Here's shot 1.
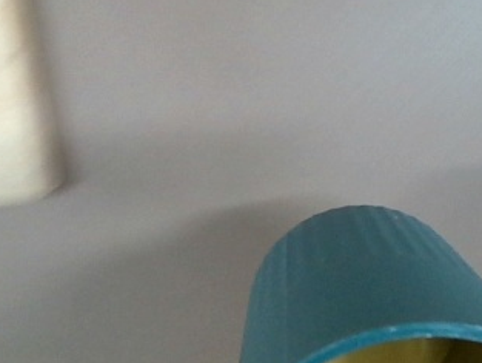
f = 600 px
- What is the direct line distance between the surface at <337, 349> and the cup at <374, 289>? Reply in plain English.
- Taking depth into account, the surface at <337, 349> and the cup at <374, 289> are 2.2 centimetres apart.
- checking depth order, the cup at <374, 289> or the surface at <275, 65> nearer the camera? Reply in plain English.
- Weighing the cup at <374, 289> against the surface at <275, 65> for camera distance, the nearer is the cup at <374, 289>.
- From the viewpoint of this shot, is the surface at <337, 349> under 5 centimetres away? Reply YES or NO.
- NO
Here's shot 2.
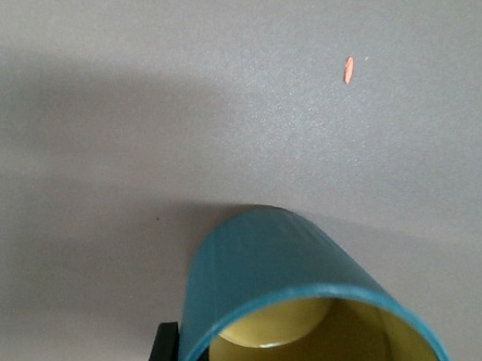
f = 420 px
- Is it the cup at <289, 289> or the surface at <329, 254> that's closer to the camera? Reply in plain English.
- Of the cup at <289, 289> and the surface at <329, 254>, the lower depth value goes to the cup at <289, 289>.
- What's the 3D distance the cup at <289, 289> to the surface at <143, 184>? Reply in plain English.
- Measured point to point, the cup at <289, 289> and the surface at <143, 184> are 10.2 centimetres apart.
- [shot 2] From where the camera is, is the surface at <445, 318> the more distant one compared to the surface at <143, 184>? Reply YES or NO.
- YES
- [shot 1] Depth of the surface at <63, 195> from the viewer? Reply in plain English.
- The camera is separated from the surface at <63, 195> by 30.0 centimetres.
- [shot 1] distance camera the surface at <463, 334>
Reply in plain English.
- Seen from the camera, the surface at <463, 334> lies at a depth of 11.1 centimetres.
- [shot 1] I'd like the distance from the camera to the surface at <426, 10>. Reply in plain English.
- In camera coordinates, the surface at <426, 10> has a depth of 27.6 centimetres.
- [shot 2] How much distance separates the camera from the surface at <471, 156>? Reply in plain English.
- Seen from the camera, the surface at <471, 156> lies at a depth of 21.0 centimetres.
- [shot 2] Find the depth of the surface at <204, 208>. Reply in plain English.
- The depth at the surface at <204, 208> is 19.7 centimetres.
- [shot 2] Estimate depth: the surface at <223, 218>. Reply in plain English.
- The distance from the camera to the surface at <223, 218> is 19.9 centimetres.
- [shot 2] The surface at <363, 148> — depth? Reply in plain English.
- From where the picture was taken, the surface at <363, 148> is about 20.2 centimetres away.
